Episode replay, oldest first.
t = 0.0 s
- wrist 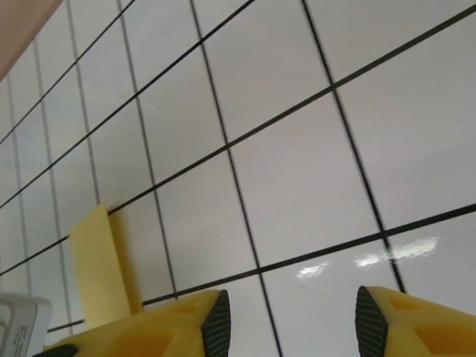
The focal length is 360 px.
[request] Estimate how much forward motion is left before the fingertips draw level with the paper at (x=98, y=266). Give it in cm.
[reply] 23.3 centimeters.
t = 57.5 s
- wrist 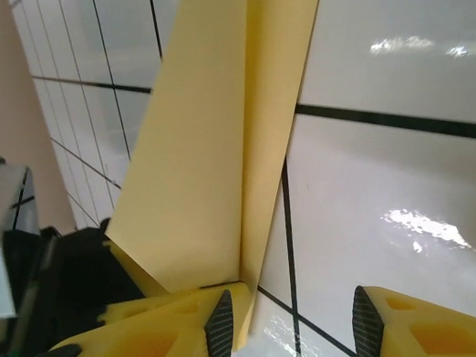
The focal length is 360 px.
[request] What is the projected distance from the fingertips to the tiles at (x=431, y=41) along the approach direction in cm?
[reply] 2.6 centimeters.
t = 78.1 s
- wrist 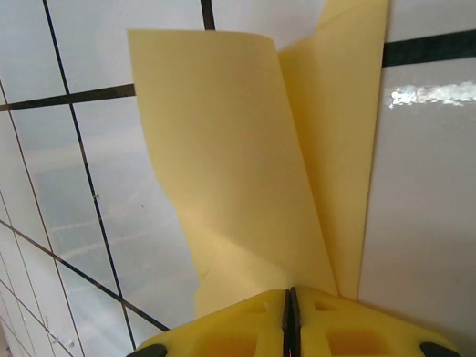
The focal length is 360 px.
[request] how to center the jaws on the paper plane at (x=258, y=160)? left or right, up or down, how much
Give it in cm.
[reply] 0.8 centimeters left; 4.0 centimeters up.
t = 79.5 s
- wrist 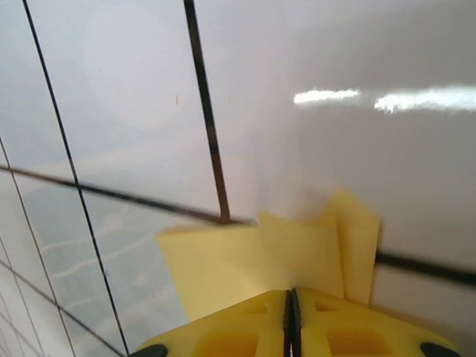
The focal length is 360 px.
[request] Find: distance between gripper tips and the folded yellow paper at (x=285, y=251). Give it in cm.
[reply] 1.6 centimeters.
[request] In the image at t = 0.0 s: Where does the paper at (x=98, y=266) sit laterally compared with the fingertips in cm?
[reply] 20.5 centimeters left.
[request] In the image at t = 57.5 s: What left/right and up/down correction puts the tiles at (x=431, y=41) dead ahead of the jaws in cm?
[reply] 3.4 centimeters right; 6.2 centimeters up.
